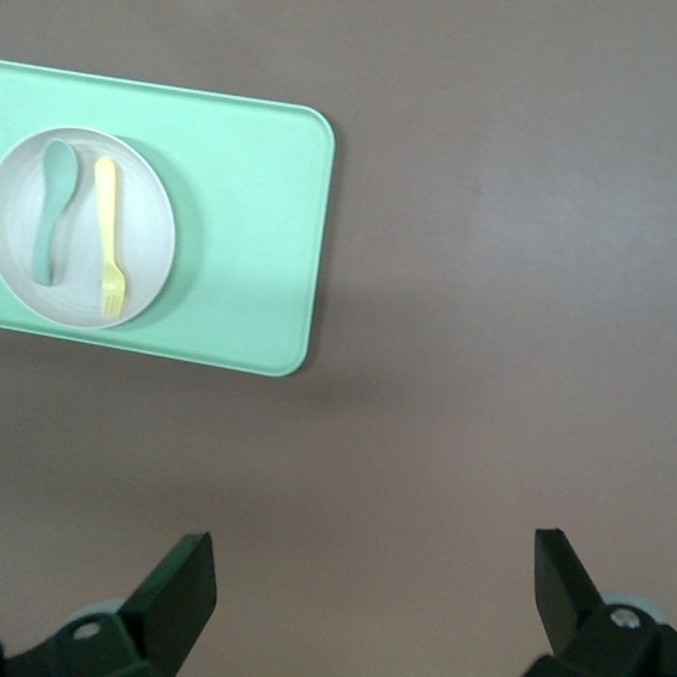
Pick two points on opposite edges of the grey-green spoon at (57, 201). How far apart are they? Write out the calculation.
Actual span ~ 14.4 cm
Edge pixels: (48, 286), (64, 141)
Span in pixels = sqrt((64 - 48)**2 + (286 - 141)**2) = 146 px
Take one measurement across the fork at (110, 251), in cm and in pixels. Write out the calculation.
Actual span ~ 16.1 cm
Edge pixels: (106, 157), (114, 319)
Span in pixels = sqrt((114 - 106)**2 + (319 - 157)**2) = 162 px
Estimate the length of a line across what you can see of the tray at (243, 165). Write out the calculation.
Actual span ~ 26.7 cm
Edge pixels: (114, 347), (154, 85)
Span in pixels = sqrt((154 - 114)**2 + (347 - 85)**2) = 265 px
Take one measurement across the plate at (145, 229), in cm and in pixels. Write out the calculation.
Actual span ~ 19.6 cm
Edge pixels: (78, 127), (78, 326)
Span in pixels = 326 - 127 = 199 px
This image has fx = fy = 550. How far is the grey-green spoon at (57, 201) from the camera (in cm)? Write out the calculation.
Depth = focal length * actual span / span in pixels = 550 * 14.4 / 146 = 54.2 cm
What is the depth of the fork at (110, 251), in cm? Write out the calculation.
Depth = focal length * actual span / span in pixels = 550 * 16.1 / 162 = 54.7 cm
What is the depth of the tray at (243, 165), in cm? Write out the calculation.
Depth = focal length * actual span / span in pixels = 550 * 26.7 / 265 = 55.4 cm
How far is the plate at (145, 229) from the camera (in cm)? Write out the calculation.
Depth = focal length * actual span / span in pixels = 550 * 19.6 / 199 = 54.2 cm
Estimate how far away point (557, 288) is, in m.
0.530
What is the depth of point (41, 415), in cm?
59.3
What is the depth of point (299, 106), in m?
0.513
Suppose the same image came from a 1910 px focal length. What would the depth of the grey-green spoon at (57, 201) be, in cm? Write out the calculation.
Depth = focal length * actual span / span in pixels = 1910 * 14.4 / 146 = 188.4 cm
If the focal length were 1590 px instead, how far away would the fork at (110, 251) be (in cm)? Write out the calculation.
Depth = focal length * actual span / span in pixels = 1590 * 16.1 / 162 = 158.0 cm
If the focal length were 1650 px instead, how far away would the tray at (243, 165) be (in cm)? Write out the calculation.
Depth = focal length * actual span / span in pixels = 1650 * 26.7 / 265 = 166.2 cm
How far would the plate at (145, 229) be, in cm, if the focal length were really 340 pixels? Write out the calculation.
Depth = focal length * actual span / span in pixels = 340 * 19.6 / 199 = 33.5 cm
